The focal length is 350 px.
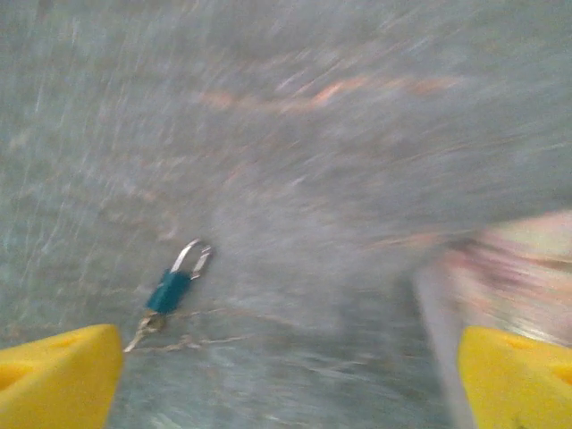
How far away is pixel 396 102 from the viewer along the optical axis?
0.739ft

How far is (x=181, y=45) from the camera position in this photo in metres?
0.267

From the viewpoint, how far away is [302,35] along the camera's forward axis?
0.822 feet

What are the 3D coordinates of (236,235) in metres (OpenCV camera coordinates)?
(-0.034, 0.015, 0.222)

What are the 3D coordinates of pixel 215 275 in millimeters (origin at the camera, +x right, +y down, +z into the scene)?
(-46, 40, 217)

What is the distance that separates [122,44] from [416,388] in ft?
1.044

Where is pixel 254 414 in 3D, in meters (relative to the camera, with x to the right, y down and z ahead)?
(-0.020, 0.113, 0.194)

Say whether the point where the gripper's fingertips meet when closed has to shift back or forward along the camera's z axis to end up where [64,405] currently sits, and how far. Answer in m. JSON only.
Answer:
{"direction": "back", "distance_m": 0.021}

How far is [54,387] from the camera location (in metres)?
0.069

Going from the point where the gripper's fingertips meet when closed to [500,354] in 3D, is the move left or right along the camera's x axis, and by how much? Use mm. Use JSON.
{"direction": "right", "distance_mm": 47}

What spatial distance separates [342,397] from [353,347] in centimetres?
2.7

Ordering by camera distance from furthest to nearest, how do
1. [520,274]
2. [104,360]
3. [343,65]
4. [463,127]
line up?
1. [343,65]
2. [463,127]
3. [520,274]
4. [104,360]

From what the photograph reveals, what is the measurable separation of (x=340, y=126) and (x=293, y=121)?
1.24 inches

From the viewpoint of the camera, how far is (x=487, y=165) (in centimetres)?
20.5

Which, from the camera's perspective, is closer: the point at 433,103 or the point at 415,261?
the point at 415,261

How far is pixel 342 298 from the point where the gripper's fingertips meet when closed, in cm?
11.3

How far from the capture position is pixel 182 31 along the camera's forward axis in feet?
0.888

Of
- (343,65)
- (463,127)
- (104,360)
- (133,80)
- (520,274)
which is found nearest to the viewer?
(104,360)

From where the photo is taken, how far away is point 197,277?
21.9cm

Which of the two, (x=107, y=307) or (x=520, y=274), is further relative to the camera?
(x=107, y=307)

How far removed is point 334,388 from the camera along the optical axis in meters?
0.190

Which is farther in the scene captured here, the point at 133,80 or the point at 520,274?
the point at 133,80

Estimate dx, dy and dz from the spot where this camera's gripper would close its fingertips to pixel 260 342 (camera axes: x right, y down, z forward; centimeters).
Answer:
(-1.7, 4.1, 10.9)

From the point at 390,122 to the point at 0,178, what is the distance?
0.292 m

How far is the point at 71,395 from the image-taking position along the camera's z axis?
7.5 cm

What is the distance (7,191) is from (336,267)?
25.2cm

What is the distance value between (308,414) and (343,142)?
0.161 metres
